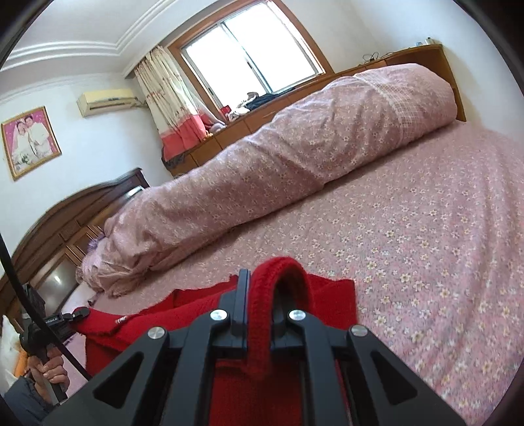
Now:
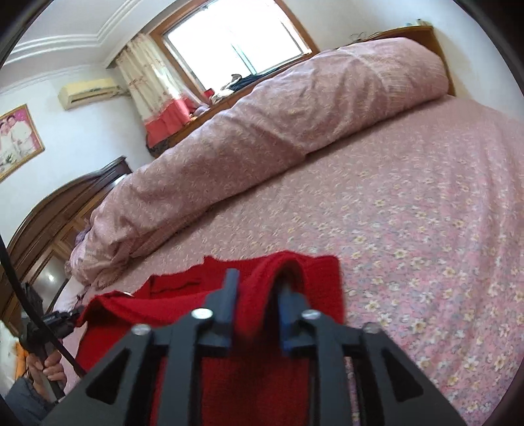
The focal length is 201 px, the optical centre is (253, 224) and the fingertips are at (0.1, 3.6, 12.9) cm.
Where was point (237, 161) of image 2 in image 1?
[262, 187]
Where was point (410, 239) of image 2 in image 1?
[414, 265]
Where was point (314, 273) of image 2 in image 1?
[331, 293]
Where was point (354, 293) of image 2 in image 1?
[365, 310]
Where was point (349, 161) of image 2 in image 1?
[364, 192]
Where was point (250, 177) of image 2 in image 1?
[272, 203]
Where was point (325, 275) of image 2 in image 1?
[341, 295]
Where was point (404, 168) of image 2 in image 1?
[412, 200]
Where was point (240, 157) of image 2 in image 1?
[265, 184]
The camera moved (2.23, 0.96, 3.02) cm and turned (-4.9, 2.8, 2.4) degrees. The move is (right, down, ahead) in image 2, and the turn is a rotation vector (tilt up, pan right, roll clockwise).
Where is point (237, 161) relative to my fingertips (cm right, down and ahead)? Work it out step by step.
Same point in image 1: (262, 187)
Lens distortion: small
With the camera's turn undone = (262, 187) rotated by (4.9, -2.8, -2.4) degrees = (250, 169)
Disparity in x = 250 - 237 = 13 px
Pixels from centre = 250 - 253 = -3 px
Depth = (focal length * move right - pixels from centre * move ahead) / disparity = (201 * 2.23 - (-3) * 3.02) / 13 = (448.23 - (-9.06)) / 13 = 457.29 / 13 = 35.2 cm
Right of the camera ≈ -2.7 cm
Down from the camera ≈ -11.5 cm
From the fingertips = (right, down, depth) - fingertips = (-2.7, -11.5, 35.2) - (0.1, 3.6, 12.9) = (-2.8, -15.1, 22.3) cm
Between the fingers? no
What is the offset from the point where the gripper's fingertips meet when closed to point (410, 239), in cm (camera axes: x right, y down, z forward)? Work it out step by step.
Same point in image 1: (414, 265)
Lens distortion: too large to triangulate
Estimated depth ≈ 13.7 cm
Right of the camera ≈ 13.9 cm
Down from the camera ≈ 1.3 cm
From the fingertips = (right, down, depth) - fingertips = (13.9, 1.3, 13.7) - (0.1, 3.6, 12.9) = (13.8, -2.3, 0.8) cm
Between the fingers? no
